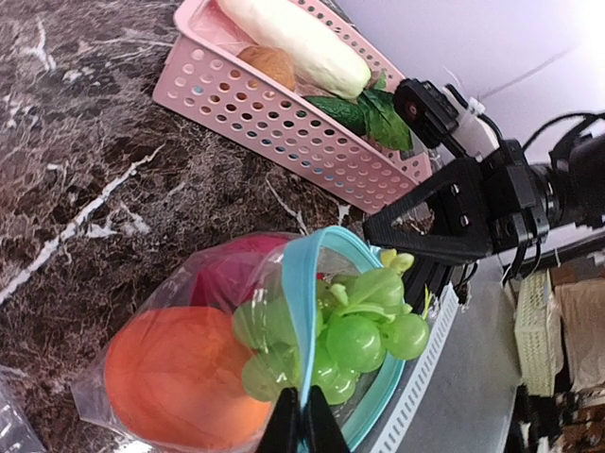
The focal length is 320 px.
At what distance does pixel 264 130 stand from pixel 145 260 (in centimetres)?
13.8

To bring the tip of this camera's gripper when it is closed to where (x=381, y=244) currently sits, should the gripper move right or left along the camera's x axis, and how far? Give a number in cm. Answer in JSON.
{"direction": "right", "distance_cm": 5.0}

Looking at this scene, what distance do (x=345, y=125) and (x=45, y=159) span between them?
294 millimetres

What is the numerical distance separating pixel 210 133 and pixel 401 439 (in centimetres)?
36.3

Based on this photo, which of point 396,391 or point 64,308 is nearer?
point 64,308

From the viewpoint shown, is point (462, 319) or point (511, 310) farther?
point (511, 310)

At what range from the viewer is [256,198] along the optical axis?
0.899ft

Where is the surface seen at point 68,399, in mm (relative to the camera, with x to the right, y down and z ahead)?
(-128, 97, 135)

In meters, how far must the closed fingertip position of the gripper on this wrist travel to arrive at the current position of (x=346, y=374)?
0.020

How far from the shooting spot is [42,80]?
0.570 ft

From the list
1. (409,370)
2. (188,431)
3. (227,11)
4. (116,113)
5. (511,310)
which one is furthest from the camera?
(511,310)

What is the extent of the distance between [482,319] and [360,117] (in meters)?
0.437

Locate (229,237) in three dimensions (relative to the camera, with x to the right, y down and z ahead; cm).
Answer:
(-4.9, 0.7, 24.4)

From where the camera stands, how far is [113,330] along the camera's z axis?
0.168 meters

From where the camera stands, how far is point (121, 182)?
0.200m

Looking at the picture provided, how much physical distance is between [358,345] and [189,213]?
0.168 metres

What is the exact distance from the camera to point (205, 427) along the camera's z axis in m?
0.114

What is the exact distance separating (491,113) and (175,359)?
2.453ft

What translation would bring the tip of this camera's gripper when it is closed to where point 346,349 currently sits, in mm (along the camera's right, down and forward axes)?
(15, -14, 9)

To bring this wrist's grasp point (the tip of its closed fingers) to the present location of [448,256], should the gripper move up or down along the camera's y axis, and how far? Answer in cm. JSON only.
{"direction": "up", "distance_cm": 3.6}

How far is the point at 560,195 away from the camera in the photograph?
18.1cm

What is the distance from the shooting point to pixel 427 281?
420 mm

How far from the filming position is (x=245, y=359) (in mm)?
118

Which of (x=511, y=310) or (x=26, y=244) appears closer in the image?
(x=26, y=244)

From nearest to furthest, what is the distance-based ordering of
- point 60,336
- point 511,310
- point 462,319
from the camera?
point 60,336 < point 462,319 < point 511,310

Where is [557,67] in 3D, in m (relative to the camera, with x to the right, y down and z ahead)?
(0.547, -0.334, 0.459)

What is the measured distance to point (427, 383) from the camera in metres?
0.346
